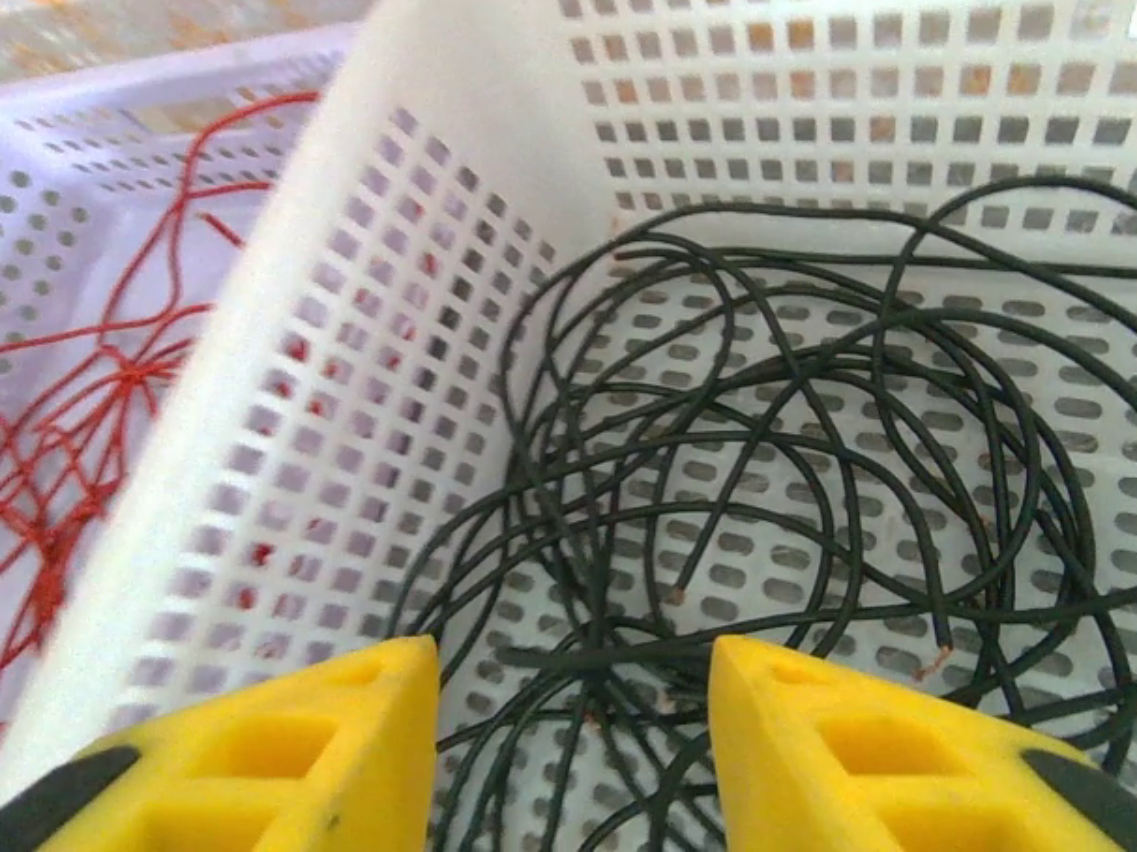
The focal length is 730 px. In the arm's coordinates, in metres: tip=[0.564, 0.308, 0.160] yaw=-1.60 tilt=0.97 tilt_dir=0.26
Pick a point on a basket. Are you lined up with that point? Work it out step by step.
Basket: pixel (339, 328)
Spot straight below the gripper: (746, 714)
Error right in the picture ≈ -0.085 m
Error up in the picture ≈ 0.094 m
Picture right, in the arm's axes = (cos(yaw), sin(yaw)) = (cos(-1.60), sin(-1.60)) = (-0.029, -1.000)
Picture up, in the arm's axes = (-sin(yaw), cos(yaw)) = (1.000, -0.029)
Move = error right × picture right + error up × picture up = -0.085 × (-0.029, -1.000) + 0.094 × (1.000, -0.029) = (0.096, 0.082) m
Goal = tip + move = (0.564, 0.308) + (0.096, 0.082) = (0.660, 0.390) m
Distance to move = √(0.096² + 0.082²) = 0.126 m
Lined up (within 0.02 m)? 0.126 ≥ 0.02, so no
